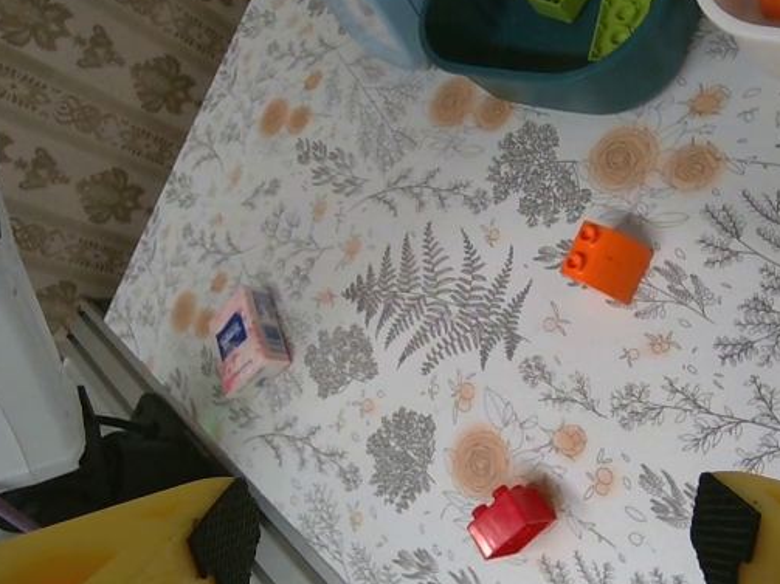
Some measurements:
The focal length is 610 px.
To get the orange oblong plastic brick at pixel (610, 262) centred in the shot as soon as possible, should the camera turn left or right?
right
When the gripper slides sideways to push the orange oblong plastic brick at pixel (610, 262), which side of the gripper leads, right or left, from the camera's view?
right
